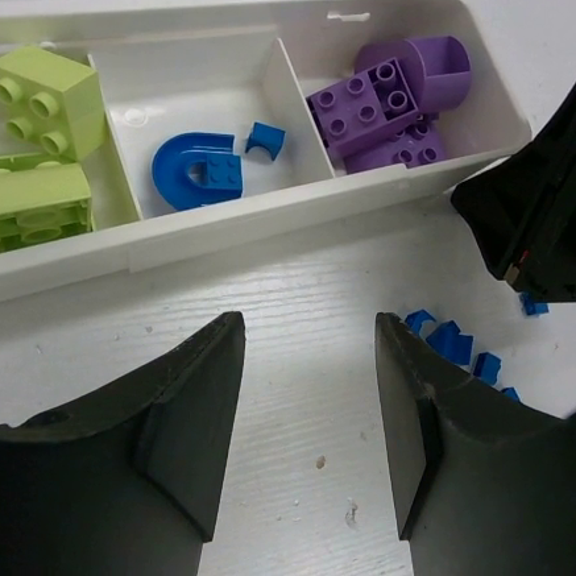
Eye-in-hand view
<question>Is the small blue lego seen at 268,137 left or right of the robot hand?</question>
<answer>Should be left.</answer>
